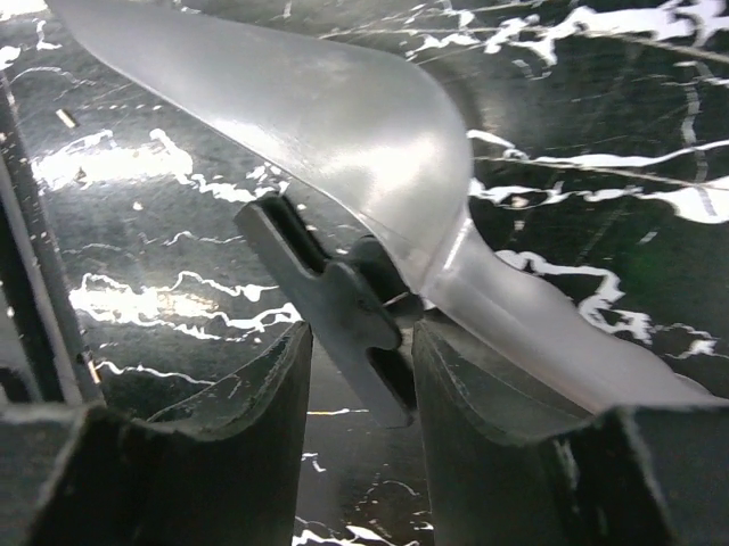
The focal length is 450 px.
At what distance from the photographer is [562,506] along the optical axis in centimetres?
4.5

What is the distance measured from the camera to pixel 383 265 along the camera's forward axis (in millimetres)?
159

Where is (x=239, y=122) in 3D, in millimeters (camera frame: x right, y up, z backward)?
(-41, 50, -142)

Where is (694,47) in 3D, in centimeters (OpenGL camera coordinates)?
(8.3, 5.9, -11.3)

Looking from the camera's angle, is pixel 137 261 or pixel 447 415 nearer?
pixel 447 415

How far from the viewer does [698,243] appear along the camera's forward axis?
0.127m

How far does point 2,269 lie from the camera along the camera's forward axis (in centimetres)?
22.3

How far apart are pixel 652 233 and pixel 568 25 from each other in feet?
0.208

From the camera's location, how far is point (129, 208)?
18.4 cm

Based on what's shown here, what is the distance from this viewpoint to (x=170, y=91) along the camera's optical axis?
0.489ft

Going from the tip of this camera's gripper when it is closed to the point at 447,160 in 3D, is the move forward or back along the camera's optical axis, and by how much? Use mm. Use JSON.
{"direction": "back", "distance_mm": 20}

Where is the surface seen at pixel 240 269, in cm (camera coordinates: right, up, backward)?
(-5.1, 0.4, -17.8)

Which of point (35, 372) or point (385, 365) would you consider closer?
point (385, 365)

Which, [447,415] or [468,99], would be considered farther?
[468,99]

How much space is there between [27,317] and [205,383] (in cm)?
11.4

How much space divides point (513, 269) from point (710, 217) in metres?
0.055

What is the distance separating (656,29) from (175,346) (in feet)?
0.684

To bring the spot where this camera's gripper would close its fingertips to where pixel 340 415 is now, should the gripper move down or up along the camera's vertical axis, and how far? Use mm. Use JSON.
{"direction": "down", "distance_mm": 39}

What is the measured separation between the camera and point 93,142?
0.178 m

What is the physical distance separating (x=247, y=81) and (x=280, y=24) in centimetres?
2.2

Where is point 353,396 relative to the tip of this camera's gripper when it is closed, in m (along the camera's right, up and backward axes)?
(-0.005, -0.029, -0.034)

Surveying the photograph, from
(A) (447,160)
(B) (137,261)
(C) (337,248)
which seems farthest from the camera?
(B) (137,261)

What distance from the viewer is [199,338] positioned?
19.7 cm

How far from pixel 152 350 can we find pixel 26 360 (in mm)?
88

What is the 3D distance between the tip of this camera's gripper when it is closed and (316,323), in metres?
0.028

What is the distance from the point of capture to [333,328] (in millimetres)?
166

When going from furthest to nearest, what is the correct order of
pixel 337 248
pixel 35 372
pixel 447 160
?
pixel 35 372 → pixel 337 248 → pixel 447 160
